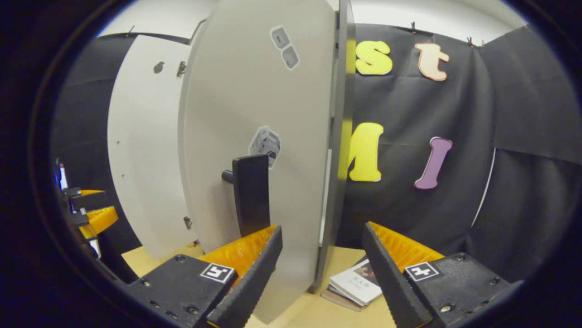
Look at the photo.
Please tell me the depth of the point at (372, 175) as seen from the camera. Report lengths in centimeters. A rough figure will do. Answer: 70 cm
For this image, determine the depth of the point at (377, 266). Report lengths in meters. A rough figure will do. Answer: 0.09 m
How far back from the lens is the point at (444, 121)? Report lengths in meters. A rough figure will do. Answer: 0.52 m
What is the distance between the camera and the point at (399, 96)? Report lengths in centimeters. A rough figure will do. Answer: 58 cm
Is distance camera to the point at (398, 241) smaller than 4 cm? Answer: No
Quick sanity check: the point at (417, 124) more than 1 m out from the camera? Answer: No
